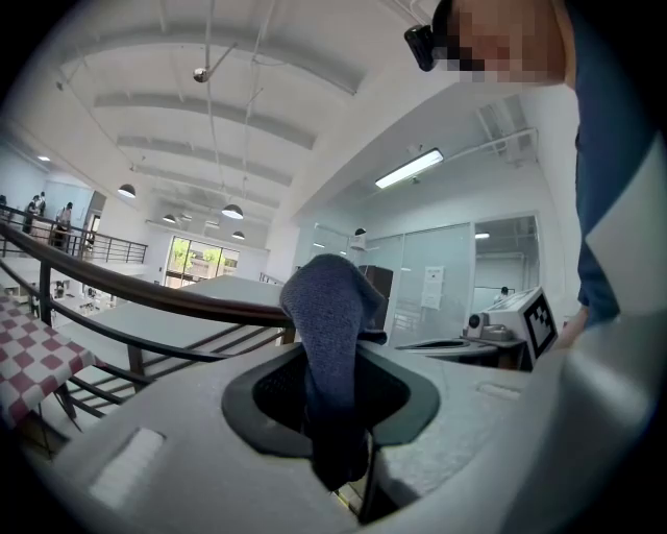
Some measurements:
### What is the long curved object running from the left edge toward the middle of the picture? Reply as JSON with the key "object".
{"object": "railing"}

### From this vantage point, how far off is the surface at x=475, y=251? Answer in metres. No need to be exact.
approx. 1.8 m

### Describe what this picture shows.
A fisheye view of a bright white indoor space with an upper-level railing, a dark blue-grey fabric-like item in the center, a checkered surface on the left and a person at the right edge.

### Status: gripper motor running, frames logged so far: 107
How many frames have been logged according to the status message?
107 frames

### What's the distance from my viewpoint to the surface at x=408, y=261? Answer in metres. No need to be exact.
approx. 2.9 m

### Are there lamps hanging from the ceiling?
Yes, several lamps hang from the ceiling.

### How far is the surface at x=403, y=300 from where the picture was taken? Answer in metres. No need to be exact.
approx. 2.8 m

